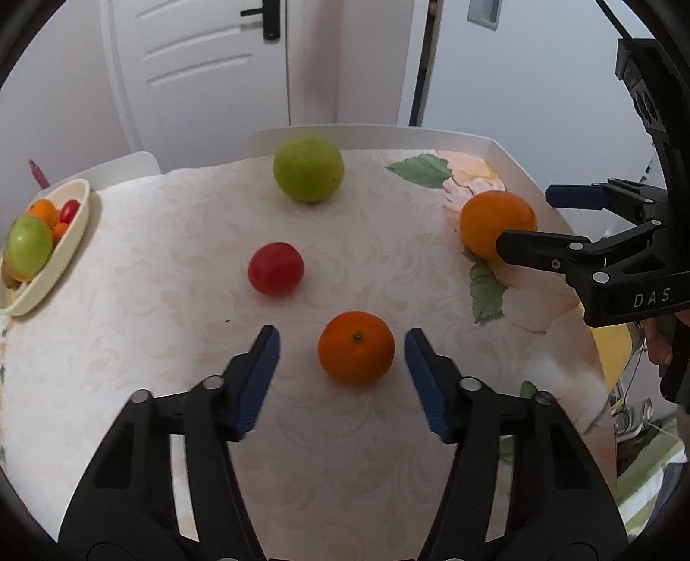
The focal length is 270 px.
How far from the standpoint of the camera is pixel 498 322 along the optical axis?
0.148 meters

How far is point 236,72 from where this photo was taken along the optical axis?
0.773 meters

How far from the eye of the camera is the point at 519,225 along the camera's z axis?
14.6 cm

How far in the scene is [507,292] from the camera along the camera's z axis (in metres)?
0.162

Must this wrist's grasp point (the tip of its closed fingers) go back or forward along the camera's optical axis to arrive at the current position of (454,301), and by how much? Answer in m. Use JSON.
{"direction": "forward", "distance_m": 0.027}

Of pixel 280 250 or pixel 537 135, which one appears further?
pixel 537 135

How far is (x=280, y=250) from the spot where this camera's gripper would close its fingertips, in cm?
5.7

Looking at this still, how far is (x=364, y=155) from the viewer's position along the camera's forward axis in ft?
0.810

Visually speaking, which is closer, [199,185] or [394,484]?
[394,484]

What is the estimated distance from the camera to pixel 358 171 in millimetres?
237

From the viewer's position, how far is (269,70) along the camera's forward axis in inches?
31.41

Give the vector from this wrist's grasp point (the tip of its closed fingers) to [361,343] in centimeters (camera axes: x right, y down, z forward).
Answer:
(0.8, -0.1, -2.2)

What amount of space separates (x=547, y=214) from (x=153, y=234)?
1.110ft

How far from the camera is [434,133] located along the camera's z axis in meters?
0.237

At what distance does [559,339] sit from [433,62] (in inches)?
12.25

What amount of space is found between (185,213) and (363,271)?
158 millimetres

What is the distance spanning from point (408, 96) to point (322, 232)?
0.221m

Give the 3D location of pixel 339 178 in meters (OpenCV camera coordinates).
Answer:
(-0.003, -0.064, 0.191)

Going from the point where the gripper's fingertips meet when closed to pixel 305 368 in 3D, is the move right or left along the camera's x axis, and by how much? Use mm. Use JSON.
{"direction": "left", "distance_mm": 19}

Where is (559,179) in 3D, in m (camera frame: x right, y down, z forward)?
(0.439, -0.171, 0.386)

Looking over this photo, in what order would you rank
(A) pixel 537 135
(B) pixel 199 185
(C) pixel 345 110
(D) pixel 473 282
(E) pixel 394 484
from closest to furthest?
1. (E) pixel 394 484
2. (D) pixel 473 282
3. (B) pixel 199 185
4. (A) pixel 537 135
5. (C) pixel 345 110

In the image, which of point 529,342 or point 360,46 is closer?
point 529,342

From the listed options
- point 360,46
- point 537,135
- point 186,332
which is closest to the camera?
point 186,332

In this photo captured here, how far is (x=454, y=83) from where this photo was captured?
0.254m

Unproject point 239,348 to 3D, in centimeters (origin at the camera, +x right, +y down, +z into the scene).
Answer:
(-5.7, 4.6, 13.2)

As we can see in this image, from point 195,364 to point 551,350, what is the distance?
225 mm
